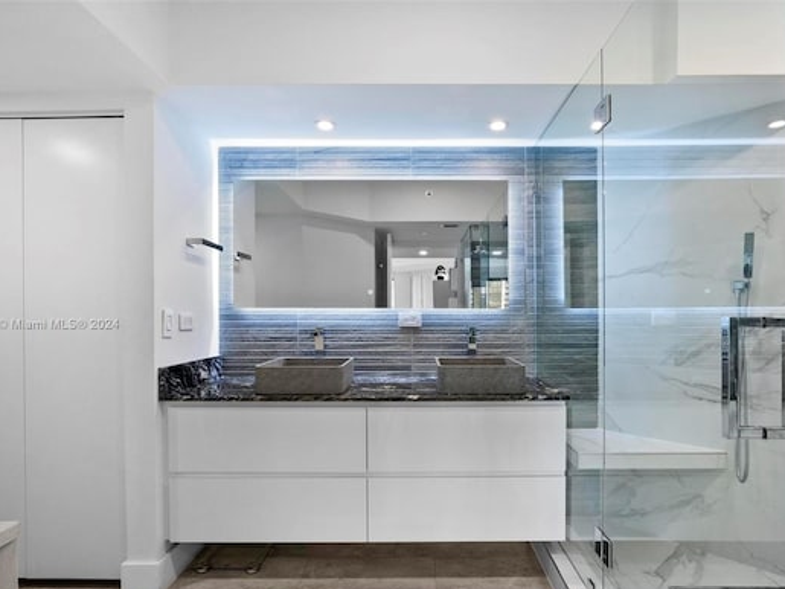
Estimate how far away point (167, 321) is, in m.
2.285
